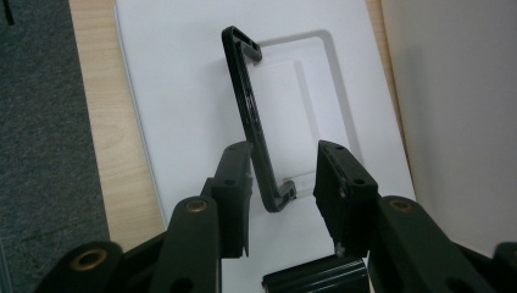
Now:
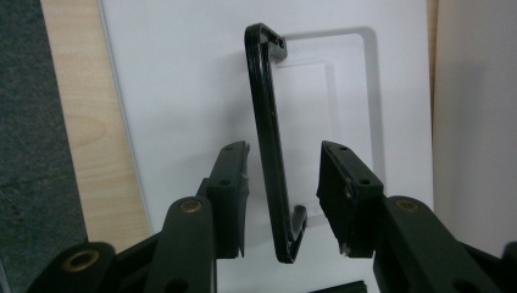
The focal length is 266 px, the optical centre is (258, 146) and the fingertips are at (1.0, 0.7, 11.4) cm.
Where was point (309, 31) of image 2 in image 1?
[277, 36]
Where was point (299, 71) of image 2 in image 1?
[273, 68]
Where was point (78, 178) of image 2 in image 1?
[101, 177]
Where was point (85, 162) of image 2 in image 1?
[107, 163]
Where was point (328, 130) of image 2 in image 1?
[305, 119]
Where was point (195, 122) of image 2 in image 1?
[195, 123]
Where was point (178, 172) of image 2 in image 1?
[186, 171]
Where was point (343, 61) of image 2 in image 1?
[309, 59]
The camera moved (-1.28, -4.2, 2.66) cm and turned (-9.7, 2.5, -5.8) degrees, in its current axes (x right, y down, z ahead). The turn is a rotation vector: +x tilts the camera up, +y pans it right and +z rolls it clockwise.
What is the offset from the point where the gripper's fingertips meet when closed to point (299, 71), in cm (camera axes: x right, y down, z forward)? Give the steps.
Match in image 1: (273, 68)
Lens distortion: small
Without the rotation = (273, 68) rotated by (9.7, -2.5, 5.8) degrees = (273, 18)
Disparity in y = 18 - 71 = -53 px
Pixels from centre = 18 - 146 = -128 px
Depth = (focal length × move down - pixels from centre × move ahead) / disparity = (266 × (-4.2) - (-128) × 2.66) / (-53) = (-1117.2 - (-340.48)) / (-53) = -776.72 / (-53) = 14.7 cm
Right of the camera = (x - centre x) × depth / focal length = (299 - 258) × 14.7 / 266 = 2.3 cm
Down from the camera = (y - centre y) × depth / focal length = (71 - 146) × 14.7 / 266 = -4.1 cm
Offset = (right, down, depth) - fingertips = (2.3, -4.1, 14.7) - (1.0, 0.7, 11.4) = (1.3, -4.8, 3.3) cm
Between the fingers? no
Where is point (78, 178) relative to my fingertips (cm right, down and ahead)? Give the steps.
Match in image 1: (101, 177)
Lens distortion: small
Without the rotation = (101, 177) rotated by (9.7, -2.5, 5.8) degrees = (85, 115)
Disparity in y = 115 - 178 = -63 px
Pixels from centre = 115 - 146 = -31 px
Depth = (focal length × move down - pixels from centre × move ahead) / disparity = (266 × (-4.2) - (-31) × 2.66) / (-63) = (-1117.2 - (-82.46)) / (-63) = -1034.74 / (-63) = 16.4 cm
Right of the camera = (x - centre x) × depth / focal length = (78 - 258) × 16.4 / 266 = -11.1 cm
Down from the camera = (y - centre y) × depth / focal length = (178 - 146) × 16.4 / 266 = 2.0 cm
Offset = (right, down, depth) - fingertips = (-11.1, 2.0, 16.4) - (1.0, 0.7, 11.4) = (-12.1, 1.3, 5.0) cm
Between the fingers? no
